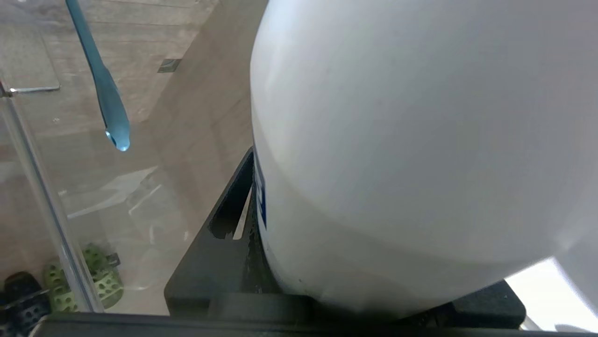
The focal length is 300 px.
> the camera and pixel 24,301 more than 110 cm apart?
no
> Taking 100 cm as the threshold, is pixel 44,279 beyond it from the camera?
no
> Kindly provide the distance between pixel 24,301 and pixel 44,279.
The distance is about 3.7 cm.
> the depth at pixel 26,310?
I'd say 44.9 cm.
